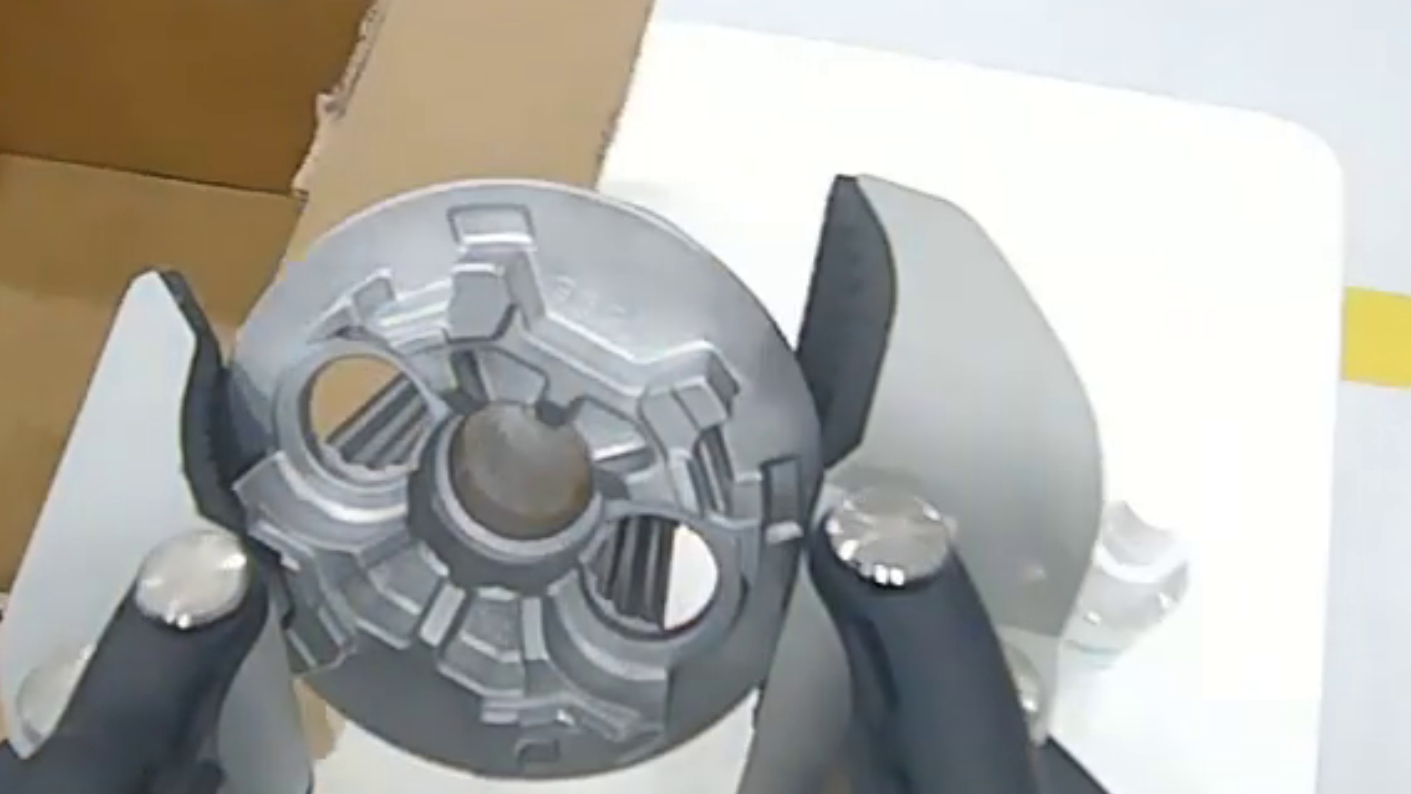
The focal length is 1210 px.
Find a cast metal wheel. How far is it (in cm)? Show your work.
Pixel: (521, 518)
Edge pixels: (523, 185), (523, 775)
Span in the image = 775 − 185 = 590 px
True span ≈ 5.5 cm
Depth = focal length × true span ÷ span in the image = 1210 × 5.5 ÷ 590 = 11.3 cm
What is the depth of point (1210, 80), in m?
1.22
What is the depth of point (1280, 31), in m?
1.24
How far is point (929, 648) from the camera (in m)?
0.08
